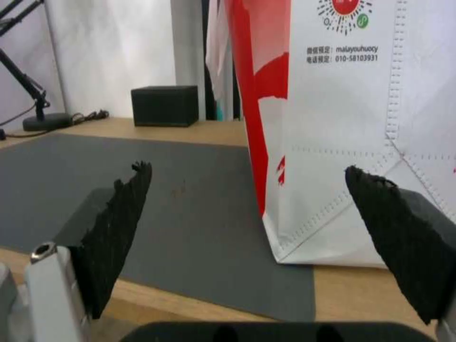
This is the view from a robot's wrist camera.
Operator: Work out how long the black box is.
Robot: around 225 millimeters
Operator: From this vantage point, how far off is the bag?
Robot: It's about 209 millimeters away.
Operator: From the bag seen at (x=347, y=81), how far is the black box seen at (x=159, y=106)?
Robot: Roughly 677 millimeters.
